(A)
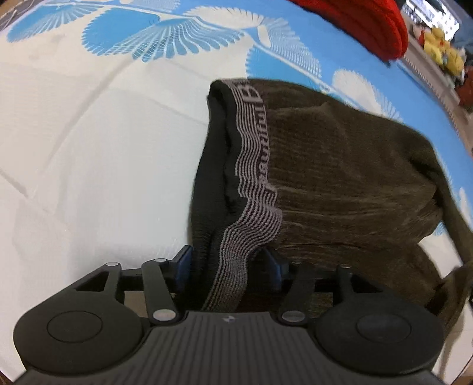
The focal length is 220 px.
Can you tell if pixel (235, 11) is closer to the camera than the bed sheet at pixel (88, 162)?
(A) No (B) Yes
A
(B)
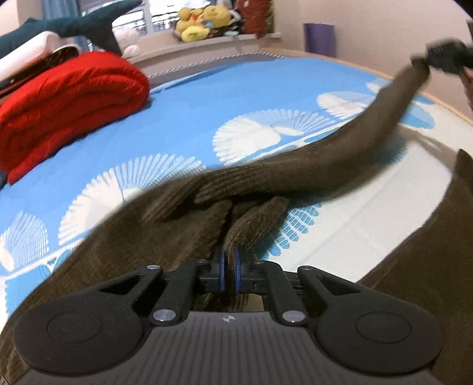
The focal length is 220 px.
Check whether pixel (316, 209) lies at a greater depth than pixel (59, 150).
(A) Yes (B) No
B
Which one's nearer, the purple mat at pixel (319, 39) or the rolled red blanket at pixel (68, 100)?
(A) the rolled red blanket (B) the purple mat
A
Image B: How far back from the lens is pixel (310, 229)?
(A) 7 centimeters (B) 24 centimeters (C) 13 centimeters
B
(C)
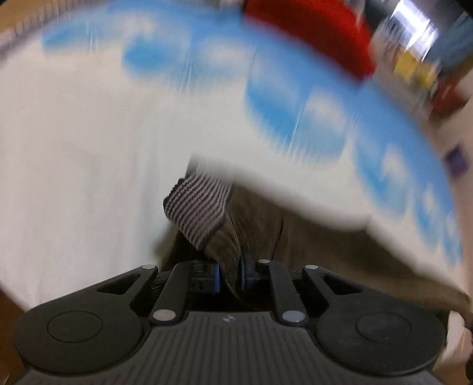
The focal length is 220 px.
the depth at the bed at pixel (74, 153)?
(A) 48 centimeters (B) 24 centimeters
B
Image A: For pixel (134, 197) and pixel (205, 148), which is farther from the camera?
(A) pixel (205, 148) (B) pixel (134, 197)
A
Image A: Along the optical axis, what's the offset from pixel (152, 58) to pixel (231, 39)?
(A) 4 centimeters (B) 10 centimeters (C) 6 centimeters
C
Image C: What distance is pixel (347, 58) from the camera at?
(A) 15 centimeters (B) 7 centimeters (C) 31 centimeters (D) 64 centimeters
D
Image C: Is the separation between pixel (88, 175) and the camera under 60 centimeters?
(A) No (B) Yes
B
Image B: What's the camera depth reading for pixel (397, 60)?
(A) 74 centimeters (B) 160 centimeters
A
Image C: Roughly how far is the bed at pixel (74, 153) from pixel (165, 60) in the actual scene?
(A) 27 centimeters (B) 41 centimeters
A
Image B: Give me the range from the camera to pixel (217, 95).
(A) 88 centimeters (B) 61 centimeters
B
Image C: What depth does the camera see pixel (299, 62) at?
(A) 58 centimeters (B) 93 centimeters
A
